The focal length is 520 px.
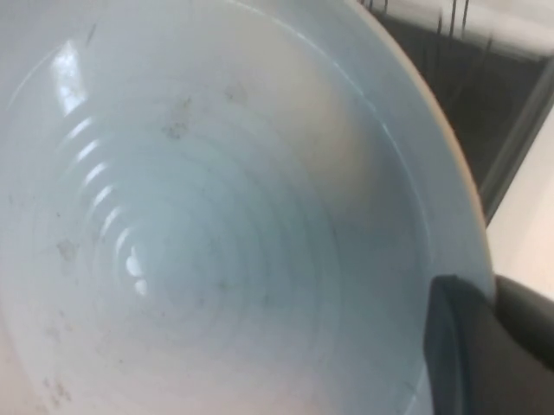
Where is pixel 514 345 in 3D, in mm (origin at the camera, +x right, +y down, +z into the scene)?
(38, 21, 83)

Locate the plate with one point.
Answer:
[200, 216]

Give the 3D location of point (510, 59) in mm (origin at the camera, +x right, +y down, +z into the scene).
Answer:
(236, -152, 520)

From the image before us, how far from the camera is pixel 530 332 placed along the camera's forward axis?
0.09 metres

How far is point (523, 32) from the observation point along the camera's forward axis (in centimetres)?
53.7

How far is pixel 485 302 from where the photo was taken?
9.8 centimetres

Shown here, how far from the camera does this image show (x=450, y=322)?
0.331 feet

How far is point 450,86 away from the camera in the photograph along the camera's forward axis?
51.5 centimetres

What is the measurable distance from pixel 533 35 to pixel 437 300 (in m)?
0.52

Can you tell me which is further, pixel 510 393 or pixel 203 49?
pixel 203 49

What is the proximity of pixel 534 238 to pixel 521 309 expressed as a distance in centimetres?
40.2

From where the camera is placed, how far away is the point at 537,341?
8.7 cm

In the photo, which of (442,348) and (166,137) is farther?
(166,137)

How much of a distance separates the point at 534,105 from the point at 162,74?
1.450 ft

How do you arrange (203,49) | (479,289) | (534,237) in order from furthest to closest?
(534,237) > (203,49) > (479,289)

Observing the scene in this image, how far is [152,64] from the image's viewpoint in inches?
5.63

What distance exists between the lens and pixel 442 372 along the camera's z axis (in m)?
0.10

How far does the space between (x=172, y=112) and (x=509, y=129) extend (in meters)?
0.41

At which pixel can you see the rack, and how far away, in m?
[472, 96], 0.507 m
